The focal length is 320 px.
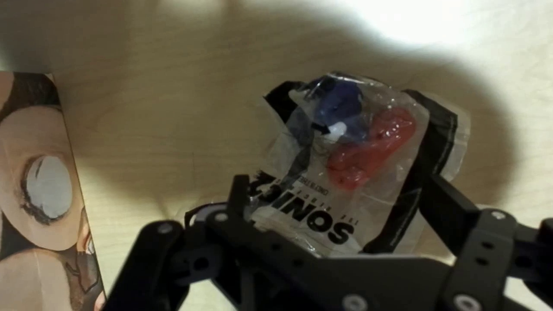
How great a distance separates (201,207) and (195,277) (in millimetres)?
140

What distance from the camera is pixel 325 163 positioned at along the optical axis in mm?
185

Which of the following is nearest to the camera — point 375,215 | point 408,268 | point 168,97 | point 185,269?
point 408,268

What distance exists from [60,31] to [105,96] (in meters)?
0.060

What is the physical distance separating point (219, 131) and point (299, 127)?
74mm

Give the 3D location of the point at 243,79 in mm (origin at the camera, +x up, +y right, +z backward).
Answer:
(54, -25, -224)

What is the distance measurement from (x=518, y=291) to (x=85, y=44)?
35.8 cm

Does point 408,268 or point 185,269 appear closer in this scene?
point 408,268

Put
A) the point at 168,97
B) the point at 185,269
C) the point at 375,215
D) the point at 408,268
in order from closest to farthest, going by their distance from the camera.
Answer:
the point at 408,268 < the point at 185,269 < the point at 375,215 < the point at 168,97

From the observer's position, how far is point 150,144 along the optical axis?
251mm

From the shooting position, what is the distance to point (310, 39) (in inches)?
8.25

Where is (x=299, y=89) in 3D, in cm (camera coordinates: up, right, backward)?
(4.0, 1.2, -19.1)

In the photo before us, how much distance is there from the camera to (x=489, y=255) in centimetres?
8.7

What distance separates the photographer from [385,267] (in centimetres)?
9.2

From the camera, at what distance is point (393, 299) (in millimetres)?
80

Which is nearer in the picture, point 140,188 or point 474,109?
point 474,109

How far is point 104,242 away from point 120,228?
0.076 feet

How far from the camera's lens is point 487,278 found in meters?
0.077

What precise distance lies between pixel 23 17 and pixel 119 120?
4.32 inches

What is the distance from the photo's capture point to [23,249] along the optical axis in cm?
21.8

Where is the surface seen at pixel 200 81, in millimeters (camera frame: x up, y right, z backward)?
(54, -57, -231)

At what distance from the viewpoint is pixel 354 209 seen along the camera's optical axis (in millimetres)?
178

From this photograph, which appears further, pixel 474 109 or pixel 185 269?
pixel 474 109
